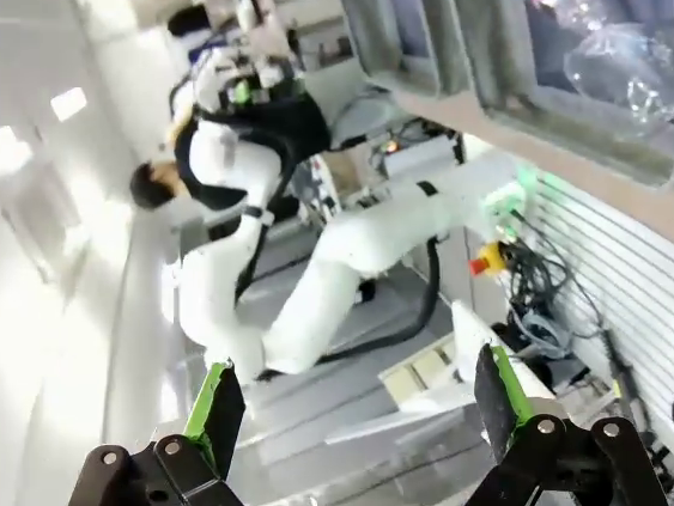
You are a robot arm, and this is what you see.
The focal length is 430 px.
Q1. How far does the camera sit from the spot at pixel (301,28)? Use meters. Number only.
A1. 2.22

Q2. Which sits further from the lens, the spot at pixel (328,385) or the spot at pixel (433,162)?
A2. spot at pixel (328,385)

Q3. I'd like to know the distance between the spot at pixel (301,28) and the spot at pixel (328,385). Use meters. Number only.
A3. 2.66

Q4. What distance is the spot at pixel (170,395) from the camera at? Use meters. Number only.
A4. 3.17

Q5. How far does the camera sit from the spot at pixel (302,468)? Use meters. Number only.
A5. 2.96

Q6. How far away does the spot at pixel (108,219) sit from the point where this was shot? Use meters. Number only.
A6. 3.58

